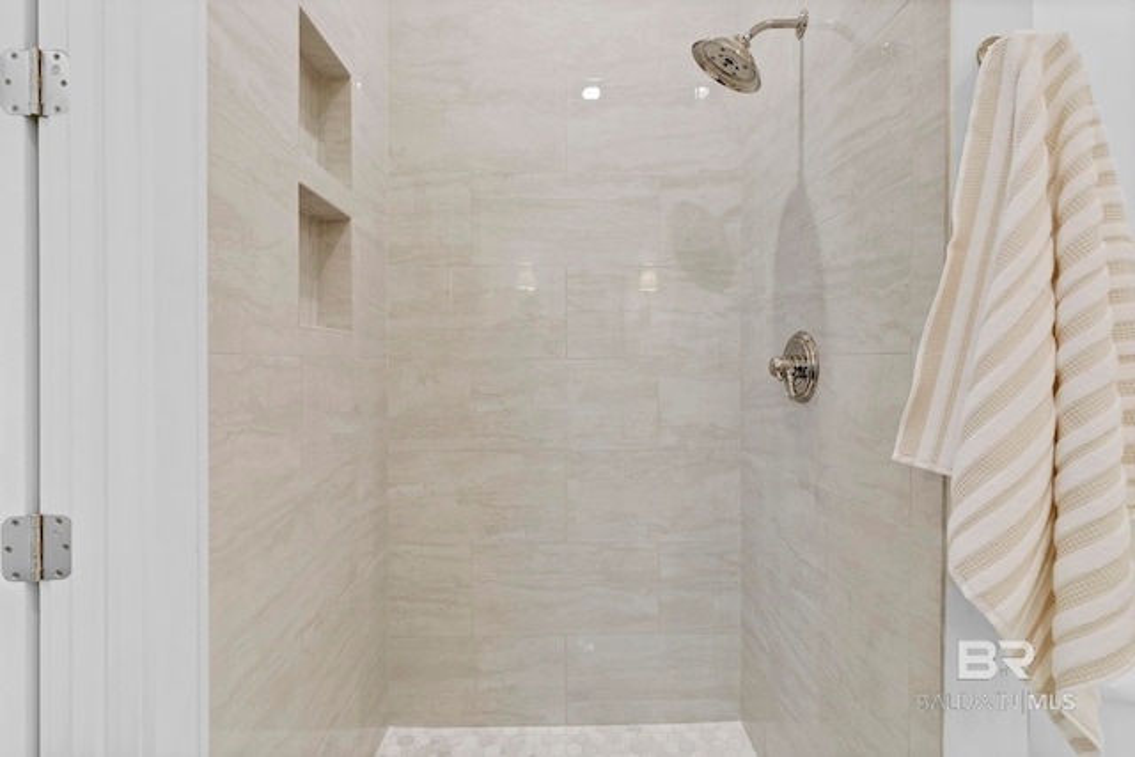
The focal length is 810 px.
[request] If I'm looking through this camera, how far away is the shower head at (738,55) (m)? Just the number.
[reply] 1.89
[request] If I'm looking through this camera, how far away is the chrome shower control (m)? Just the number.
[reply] 1.95
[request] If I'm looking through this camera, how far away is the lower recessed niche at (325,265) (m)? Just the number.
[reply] 2.14
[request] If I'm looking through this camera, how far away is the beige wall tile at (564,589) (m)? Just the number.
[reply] 2.53
